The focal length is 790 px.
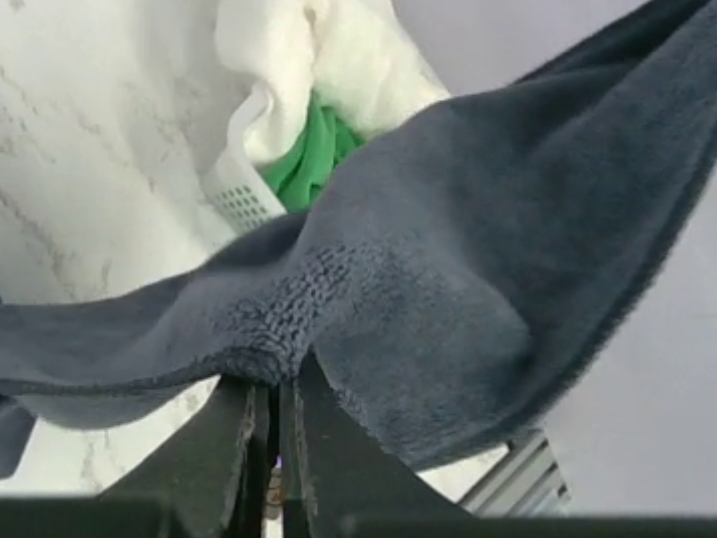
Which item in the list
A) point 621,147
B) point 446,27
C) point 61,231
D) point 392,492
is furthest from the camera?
point 446,27

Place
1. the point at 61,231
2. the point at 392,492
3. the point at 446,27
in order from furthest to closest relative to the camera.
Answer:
the point at 446,27
the point at 61,231
the point at 392,492

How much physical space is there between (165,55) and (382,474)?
0.65m

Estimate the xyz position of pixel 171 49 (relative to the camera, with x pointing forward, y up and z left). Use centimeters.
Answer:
(67.5, 19.4, 16.4)

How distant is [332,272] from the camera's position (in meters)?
0.14

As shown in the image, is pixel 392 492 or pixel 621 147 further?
pixel 621 147

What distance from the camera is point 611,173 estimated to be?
0.621ft

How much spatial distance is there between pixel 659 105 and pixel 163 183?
509 millimetres

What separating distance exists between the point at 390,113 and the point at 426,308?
54.2 centimetres

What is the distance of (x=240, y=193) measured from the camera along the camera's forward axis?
0.62 meters

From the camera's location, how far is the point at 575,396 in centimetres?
91.4

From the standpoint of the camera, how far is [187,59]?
26.97 inches

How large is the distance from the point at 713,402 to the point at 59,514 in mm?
874

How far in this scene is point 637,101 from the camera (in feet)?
0.63

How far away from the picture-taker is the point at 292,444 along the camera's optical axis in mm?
93

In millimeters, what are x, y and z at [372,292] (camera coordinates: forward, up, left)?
(151, -4, -2)

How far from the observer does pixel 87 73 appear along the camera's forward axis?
24.03 inches

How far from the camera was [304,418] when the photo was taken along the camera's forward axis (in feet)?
0.33

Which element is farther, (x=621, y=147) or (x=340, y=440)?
(x=621, y=147)

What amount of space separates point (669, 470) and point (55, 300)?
664 millimetres

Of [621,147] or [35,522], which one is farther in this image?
[621,147]

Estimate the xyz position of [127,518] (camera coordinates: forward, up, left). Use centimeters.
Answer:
(3.3, -1.1, 1.0)

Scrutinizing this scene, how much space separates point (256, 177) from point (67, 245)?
150 mm
